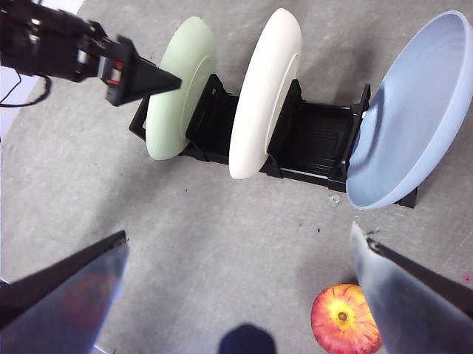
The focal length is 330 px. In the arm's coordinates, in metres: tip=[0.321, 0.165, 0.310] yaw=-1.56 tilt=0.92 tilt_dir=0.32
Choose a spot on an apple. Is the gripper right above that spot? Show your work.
Apple: at (344, 319)
Going straight down, the gripper lands at: (328, 307)
Error right in the picture ≈ 0.013 m
Error up in the picture ≈ -0.011 m
Picture right, in the arm's axes = (cos(yaw), sin(yaw)) = (cos(-1.56), sin(-1.56)) = (0.011, -1.000)
Picture up, in the arm's axes = (-sin(yaw), cos(yaw)) = (1.000, 0.011)
Move = error right · picture right + error up · picture up = 0.013 · (0.011, -1.000) + (-0.011) · (1.000, 0.011) = (-0.011, -0.013) m
Target = tip + move = (0.321, 0.165) + (-0.011, -0.013) = (0.310, 0.152) m
Length of the move = √((-0.011)² + (-0.013)²) = 0.017 m
Lined up (within 0.02 m)? 0.017 < 0.02, so yes
